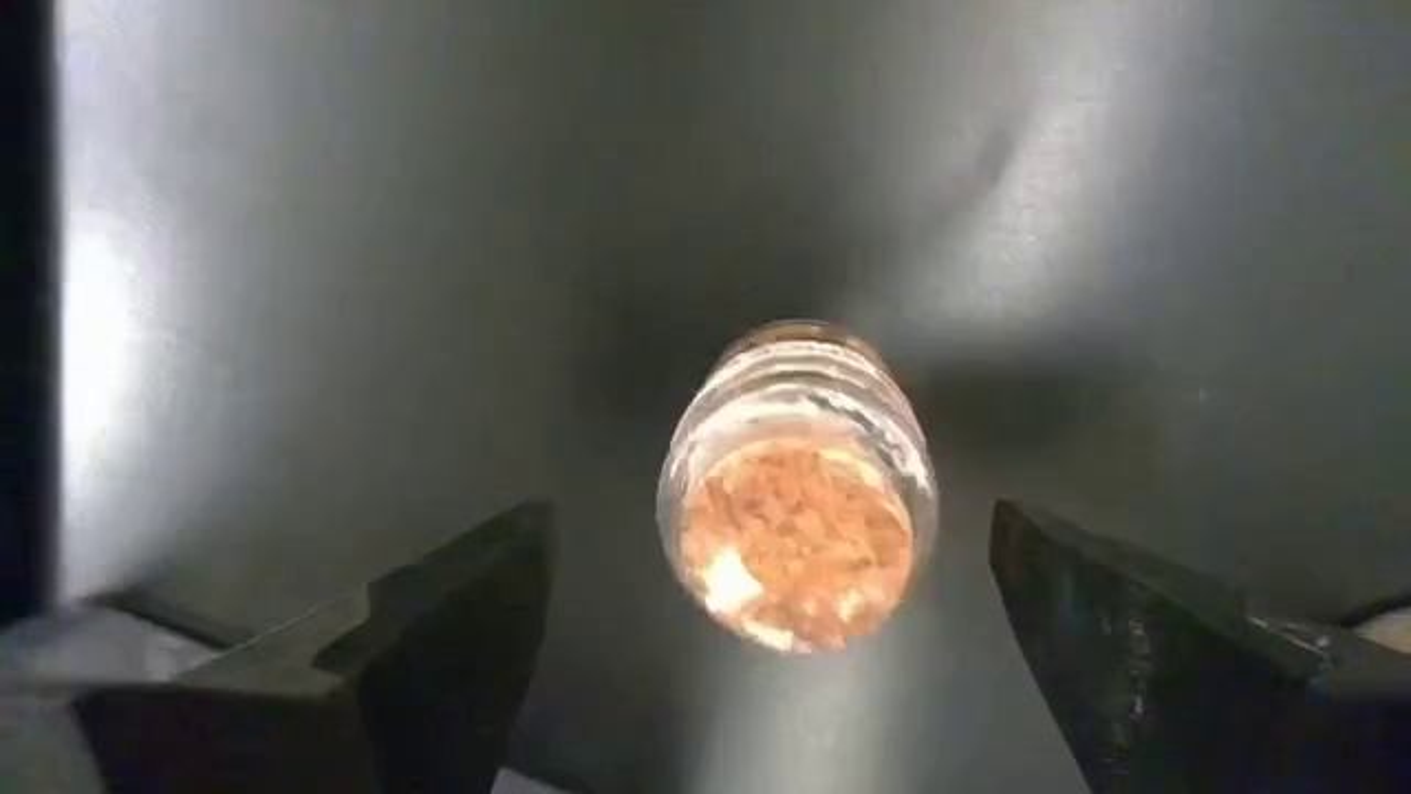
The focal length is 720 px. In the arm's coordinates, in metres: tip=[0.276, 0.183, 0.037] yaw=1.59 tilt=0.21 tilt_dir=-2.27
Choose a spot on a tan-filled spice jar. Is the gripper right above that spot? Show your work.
Tan-filled spice jar: at (796, 488)
Going straight down, the gripper lands at: (777, 528)
Error right in the image ≈ 0.003 m
Error up in the image ≈ 0.013 m
Image right, in the arm's axes = (cos(yaw), sin(yaw)) = (cos(1.59), sin(1.59)) = (-0.019, 1.000)
Image up, in the arm's axes = (-sin(yaw), cos(yaw)) = (-1.000, -0.019)
Move = error right * image right + error up * image up = 0.003 * (-0.019, 1.000) + 0.013 * (-1.000, -0.019) = (-0.013, 0.003) m
Target = tip + move = (0.276, 0.183) + (-0.013, 0.003) = (0.263, 0.186) m
Distance to move = sqrt((-0.013)^2 + 0.003^2) = 0.013 m
Lined up (within 0.02 m)? 0.013 < 0.02, so yes
